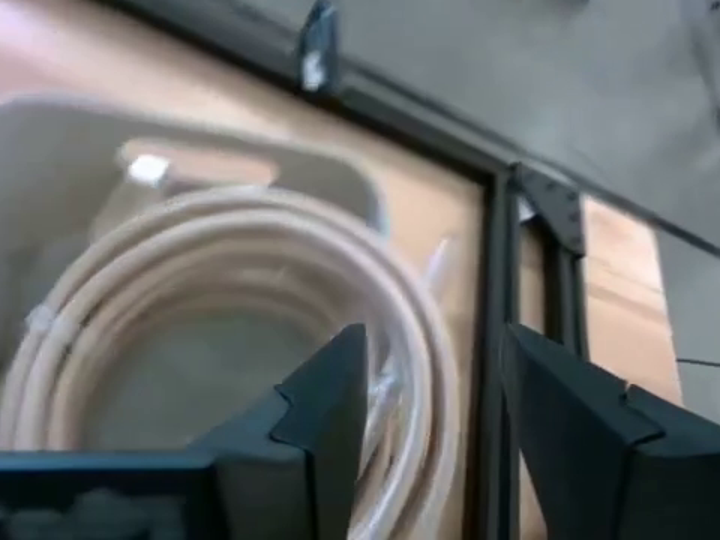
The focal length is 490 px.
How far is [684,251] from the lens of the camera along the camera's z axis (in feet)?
7.175

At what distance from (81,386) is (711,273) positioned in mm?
2699

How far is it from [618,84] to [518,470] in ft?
9.154

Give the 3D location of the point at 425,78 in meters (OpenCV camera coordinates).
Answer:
(0.245, -0.712, 1.820)

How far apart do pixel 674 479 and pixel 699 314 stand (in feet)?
8.084

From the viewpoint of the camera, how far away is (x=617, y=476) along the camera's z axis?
0.200 ft

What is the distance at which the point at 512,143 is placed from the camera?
6.158 feet

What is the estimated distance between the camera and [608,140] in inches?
87.02

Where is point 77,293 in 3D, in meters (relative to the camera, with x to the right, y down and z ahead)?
(-0.086, 0.007, 0.157)

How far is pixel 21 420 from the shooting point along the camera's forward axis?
0.475 feet

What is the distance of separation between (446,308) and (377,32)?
176.3 cm

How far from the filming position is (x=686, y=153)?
8.220ft

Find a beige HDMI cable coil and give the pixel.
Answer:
(224, 317)

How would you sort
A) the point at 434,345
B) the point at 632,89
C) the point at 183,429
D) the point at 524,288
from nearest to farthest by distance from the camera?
the point at 434,345
the point at 183,429
the point at 524,288
the point at 632,89

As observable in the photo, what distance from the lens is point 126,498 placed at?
0.119ft

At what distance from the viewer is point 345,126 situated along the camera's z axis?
33.4cm

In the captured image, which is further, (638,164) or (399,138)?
(638,164)

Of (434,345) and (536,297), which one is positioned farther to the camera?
(536,297)
